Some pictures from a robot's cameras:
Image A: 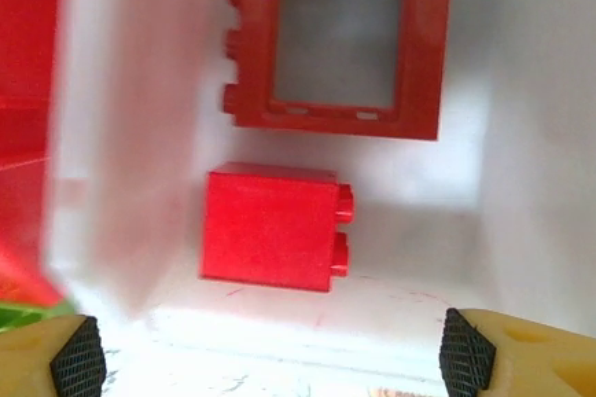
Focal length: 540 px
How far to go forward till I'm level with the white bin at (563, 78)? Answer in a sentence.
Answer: The fingertips would draw even with the white bin at (563, 78) after a forward move of 5.2 cm.
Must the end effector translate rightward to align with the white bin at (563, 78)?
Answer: Yep.
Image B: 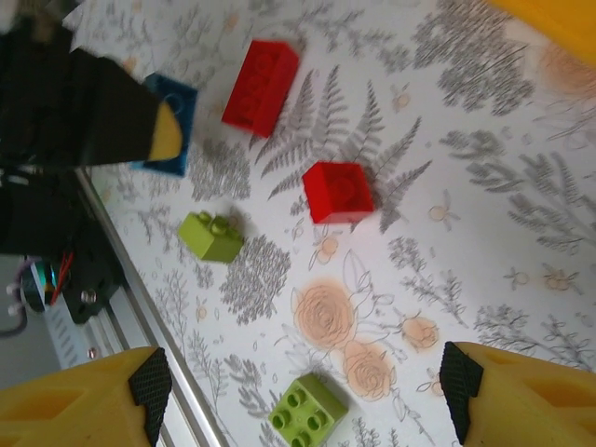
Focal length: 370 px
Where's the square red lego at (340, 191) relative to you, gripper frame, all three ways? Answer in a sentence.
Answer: In the tool frame, the square red lego at (340, 191) is offset from the fingertips by 2.2 cm right, 0.1 cm up and 12.3 cm forward.
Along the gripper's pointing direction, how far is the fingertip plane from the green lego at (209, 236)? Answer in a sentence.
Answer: The forward offset of the green lego at (209, 236) from the gripper's fingertips along the gripper's axis is 14.3 cm.
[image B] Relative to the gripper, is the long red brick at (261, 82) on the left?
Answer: Yep.
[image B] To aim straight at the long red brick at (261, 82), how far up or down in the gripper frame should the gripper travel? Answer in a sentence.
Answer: The TCP, moving up or down in the tool frame to center on the long red brick at (261, 82), needs to go 5.4 cm up.
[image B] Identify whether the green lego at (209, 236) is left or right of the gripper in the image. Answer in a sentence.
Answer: Compared with the jaws, the green lego at (209, 236) is off to the left.
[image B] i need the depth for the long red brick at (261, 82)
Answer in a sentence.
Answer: The range from the camera to the long red brick at (261, 82) is 25.1 cm.
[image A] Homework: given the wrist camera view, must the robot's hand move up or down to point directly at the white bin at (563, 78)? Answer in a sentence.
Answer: As shown by the wrist cam, the gripper reaches the white bin at (563, 78) in aim by moving up.
